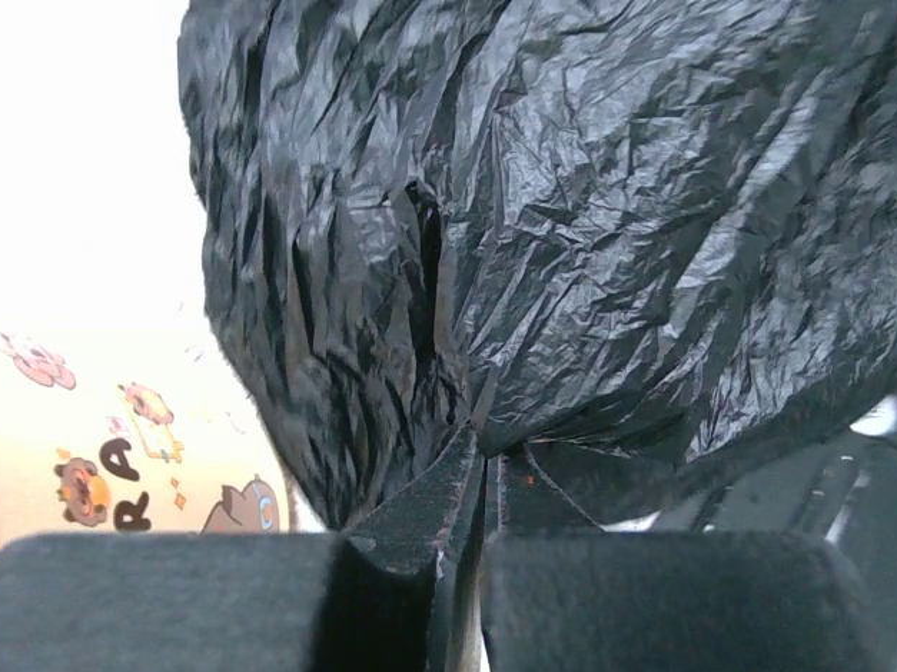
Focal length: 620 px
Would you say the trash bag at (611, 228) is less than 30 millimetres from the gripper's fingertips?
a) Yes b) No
b
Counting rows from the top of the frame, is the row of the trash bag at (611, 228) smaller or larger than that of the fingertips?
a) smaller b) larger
a
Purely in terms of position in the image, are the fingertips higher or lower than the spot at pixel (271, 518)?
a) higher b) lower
a
